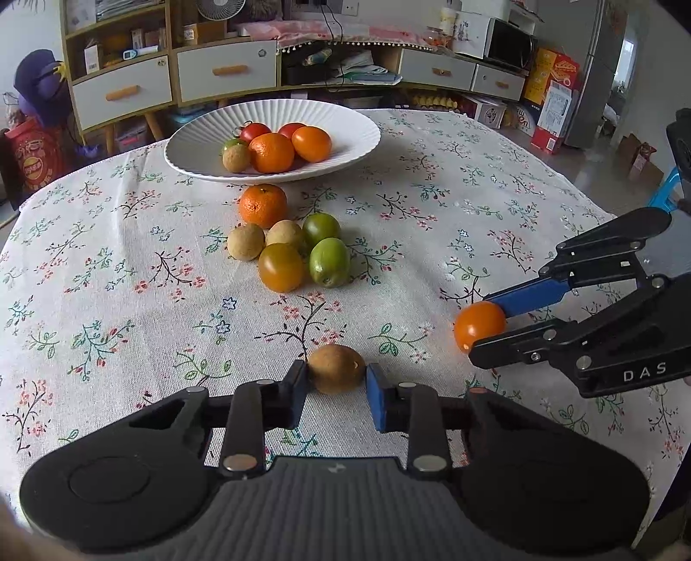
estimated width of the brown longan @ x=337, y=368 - 3 centimetres
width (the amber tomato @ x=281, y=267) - 3 centimetres
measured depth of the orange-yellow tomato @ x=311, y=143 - 26 centimetres
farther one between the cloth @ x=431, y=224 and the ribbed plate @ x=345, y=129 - the ribbed plate
